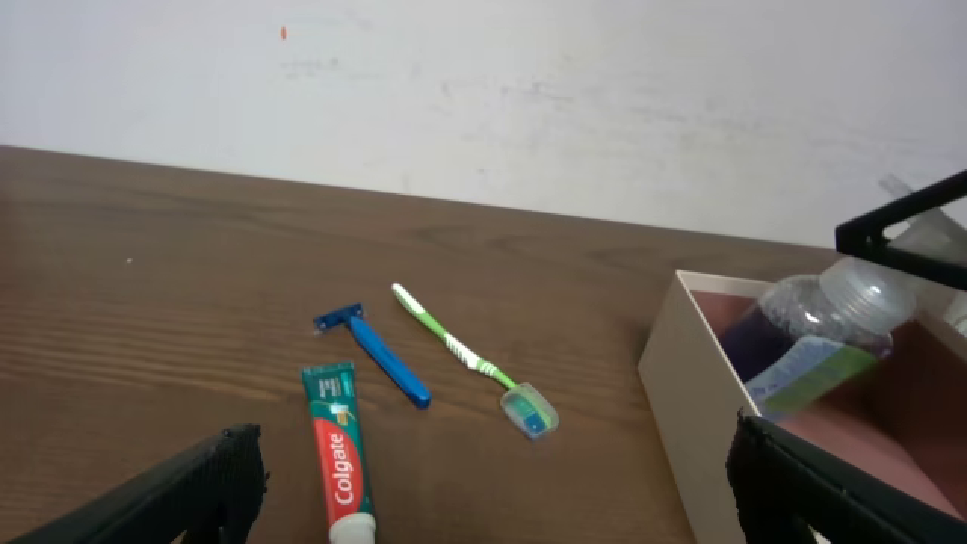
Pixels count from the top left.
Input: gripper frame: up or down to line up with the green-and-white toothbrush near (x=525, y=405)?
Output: Go down.
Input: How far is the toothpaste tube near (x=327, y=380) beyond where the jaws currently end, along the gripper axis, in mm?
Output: That'd be 185 mm.
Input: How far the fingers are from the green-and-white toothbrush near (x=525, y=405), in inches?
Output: I'd put it at 9.2 in.
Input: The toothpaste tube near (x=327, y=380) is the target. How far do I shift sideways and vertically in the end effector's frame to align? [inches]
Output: Go 4.1 in to the left and 5.1 in down.
